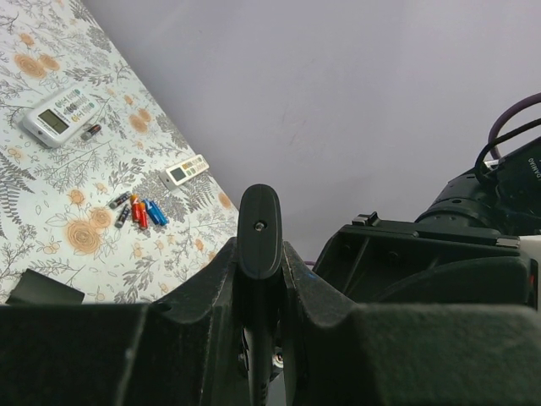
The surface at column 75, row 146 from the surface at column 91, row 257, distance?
16.7 centimeters.

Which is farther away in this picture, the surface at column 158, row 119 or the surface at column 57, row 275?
The surface at column 158, row 119.

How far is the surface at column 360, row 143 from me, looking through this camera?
70.7 centimeters.

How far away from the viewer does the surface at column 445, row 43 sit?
59.9 centimeters.

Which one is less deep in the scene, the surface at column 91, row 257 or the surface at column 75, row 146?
The surface at column 91, row 257.

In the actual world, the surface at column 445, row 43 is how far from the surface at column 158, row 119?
56.4 centimeters.

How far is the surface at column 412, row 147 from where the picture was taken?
69.2 centimeters.

